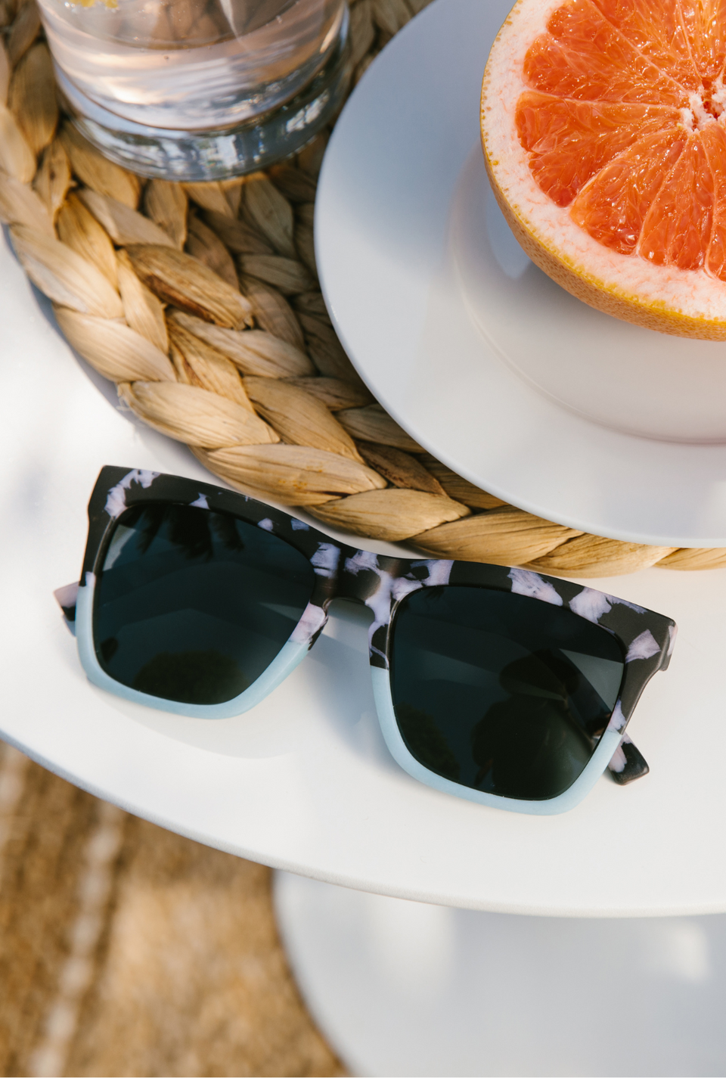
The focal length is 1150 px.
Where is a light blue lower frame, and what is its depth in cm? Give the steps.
Location: (381, 706)
Opposite edges: (80, 641), (588, 793)
Apparent size = √((588 − 80)² + (793 − 641)²) = 530 px
Real size ≈ 12.9 cm
Distance from the camera = focal length × real size ÷ apparent size = 1150 × 12.9 ÷ 530 = 28.0 cm
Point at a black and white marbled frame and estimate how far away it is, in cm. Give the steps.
Location: (383, 605)
Opposite edges: (91, 540), (642, 687)
Apparent size = √((642 − 91)² + (687 − 540)²) = 570 px
Real size ≈ 14.1 cm
Distance from the camera = focal length × real size ÷ apparent size = 1150 × 14.1 ÷ 570 = 28.4 cm
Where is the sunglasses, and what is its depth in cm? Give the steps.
Location: (430, 639)
Opposite edges: (85, 562), (628, 712)
Apparent size = √((628 − 85)² + (712 − 562)²) = 563 px
Real size ≈ 14.0 cm
Distance from the camera = focal length × real size ÷ apparent size = 1150 × 14.0 ÷ 563 = 28.6 cm
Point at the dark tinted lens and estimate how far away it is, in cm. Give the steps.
Location: (501, 689)
Opposite edges: (393, 639), (600, 732)
Apparent size = √((600 − 393)² + (732 − 639)²) = 227 px
Real size ≈ 5.6 cm
Distance from the camera = focal length × real size ÷ apparent size = 1150 × 5.6 ÷ 227 = 28.4 cm
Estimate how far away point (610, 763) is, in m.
0.27
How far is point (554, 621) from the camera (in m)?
0.28
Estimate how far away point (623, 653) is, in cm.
27.3
